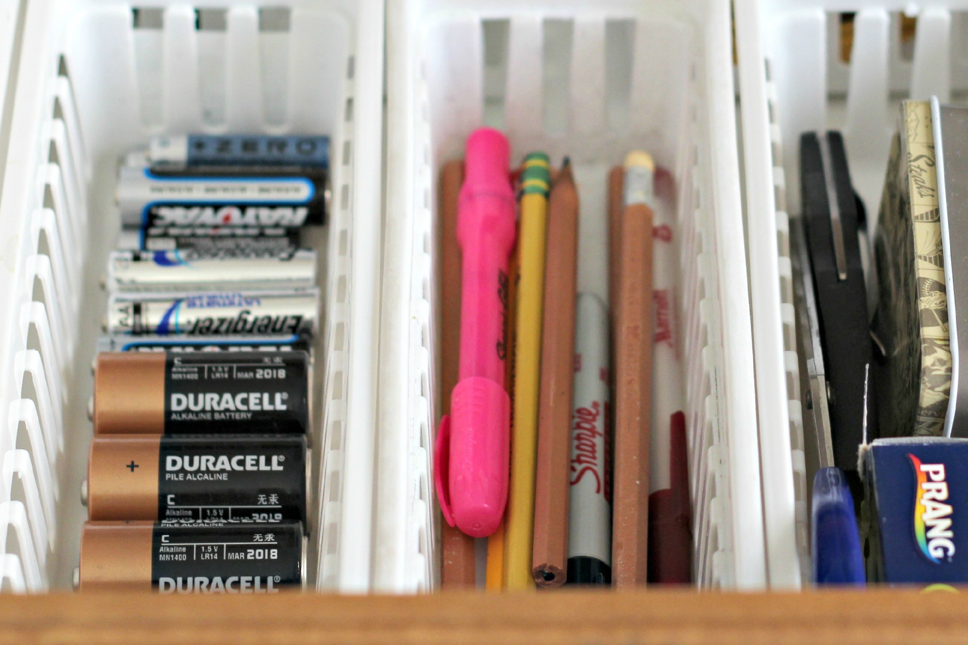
* **required jaw opening for the wooden pencil @ (635, 380):** 0.008 meters.
* **the yellow pencil @ (528, 368)_width:** 0.006 meters.
